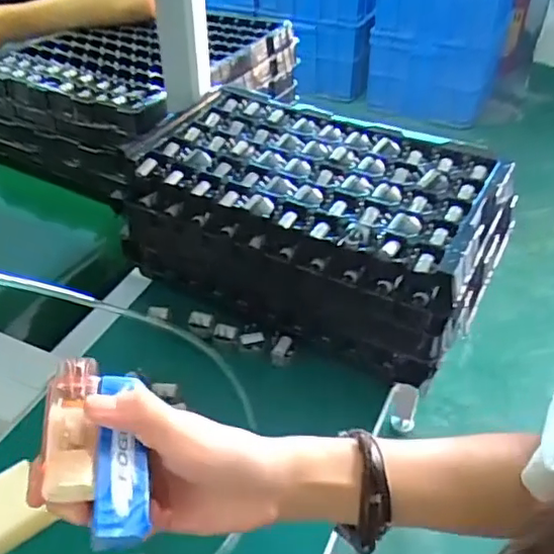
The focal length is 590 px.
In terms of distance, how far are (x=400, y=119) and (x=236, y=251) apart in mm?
1975

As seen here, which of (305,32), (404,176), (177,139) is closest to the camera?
(404,176)

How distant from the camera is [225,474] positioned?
297 mm

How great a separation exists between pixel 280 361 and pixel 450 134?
2.089m

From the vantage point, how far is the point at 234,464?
11.71 inches

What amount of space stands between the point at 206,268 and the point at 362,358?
182mm

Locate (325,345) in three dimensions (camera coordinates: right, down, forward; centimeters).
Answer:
(4.7, 6.6, 57.6)

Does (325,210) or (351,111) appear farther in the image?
(351,111)

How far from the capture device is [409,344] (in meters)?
0.515

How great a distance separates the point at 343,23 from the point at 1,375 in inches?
60.07

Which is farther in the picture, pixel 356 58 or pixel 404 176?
pixel 356 58

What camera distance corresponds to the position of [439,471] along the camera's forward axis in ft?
1.212

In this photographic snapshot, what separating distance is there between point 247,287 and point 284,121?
0.189m

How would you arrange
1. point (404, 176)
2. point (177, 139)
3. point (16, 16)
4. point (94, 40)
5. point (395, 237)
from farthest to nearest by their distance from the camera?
point (16, 16) → point (94, 40) → point (177, 139) → point (404, 176) → point (395, 237)

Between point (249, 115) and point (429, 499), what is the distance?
448 millimetres

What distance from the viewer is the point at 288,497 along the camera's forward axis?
0.322m

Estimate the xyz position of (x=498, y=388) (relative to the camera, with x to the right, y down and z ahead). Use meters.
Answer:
(0.552, 0.278, 1.470)

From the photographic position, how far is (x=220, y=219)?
56.0 cm

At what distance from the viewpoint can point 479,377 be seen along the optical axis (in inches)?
58.41

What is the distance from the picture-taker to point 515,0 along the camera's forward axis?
198.3cm

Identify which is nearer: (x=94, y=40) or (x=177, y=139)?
(x=177, y=139)

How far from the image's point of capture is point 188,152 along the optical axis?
60.8cm

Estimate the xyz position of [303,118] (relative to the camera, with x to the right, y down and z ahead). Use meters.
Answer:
(0.029, -0.173, 0.648)
